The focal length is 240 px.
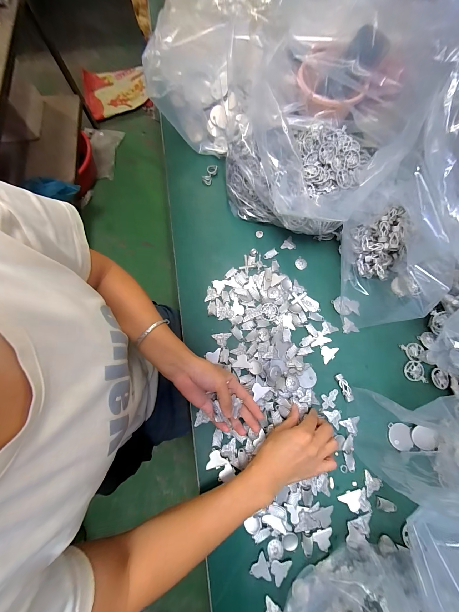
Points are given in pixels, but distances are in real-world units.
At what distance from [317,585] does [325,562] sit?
1.12 inches

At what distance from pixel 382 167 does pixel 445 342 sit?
0.316m

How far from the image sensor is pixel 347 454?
0.376 meters

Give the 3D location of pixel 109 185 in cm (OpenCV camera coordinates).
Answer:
(-68.5, -68.9, 134.8)

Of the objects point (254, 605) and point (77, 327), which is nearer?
point (77, 327)

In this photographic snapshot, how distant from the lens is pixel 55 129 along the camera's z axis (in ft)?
3.990

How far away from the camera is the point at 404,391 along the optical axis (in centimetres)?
40.5

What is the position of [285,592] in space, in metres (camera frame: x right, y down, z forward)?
(0.077, 0.395, 0.325)

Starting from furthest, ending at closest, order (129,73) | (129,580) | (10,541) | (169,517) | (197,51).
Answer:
1. (129,73)
2. (197,51)
3. (169,517)
4. (129,580)
5. (10,541)

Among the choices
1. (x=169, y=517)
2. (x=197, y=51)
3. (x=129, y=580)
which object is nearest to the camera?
(x=129, y=580)

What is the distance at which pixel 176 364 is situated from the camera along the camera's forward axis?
0.343 metres

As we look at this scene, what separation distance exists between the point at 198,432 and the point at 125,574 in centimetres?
16.7

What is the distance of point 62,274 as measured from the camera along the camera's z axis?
23.8cm

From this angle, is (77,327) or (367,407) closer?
(77,327)

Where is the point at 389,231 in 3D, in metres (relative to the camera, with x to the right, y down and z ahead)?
(0.291, -0.134, 0.427)

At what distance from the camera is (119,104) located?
148.7cm

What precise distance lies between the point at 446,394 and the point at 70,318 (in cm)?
56.4

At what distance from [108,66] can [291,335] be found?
254.2 centimetres

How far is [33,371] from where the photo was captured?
189 mm

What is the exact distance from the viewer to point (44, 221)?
25.3 cm

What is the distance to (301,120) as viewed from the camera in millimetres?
458

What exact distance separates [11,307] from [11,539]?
164mm

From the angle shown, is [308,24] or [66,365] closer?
[66,365]
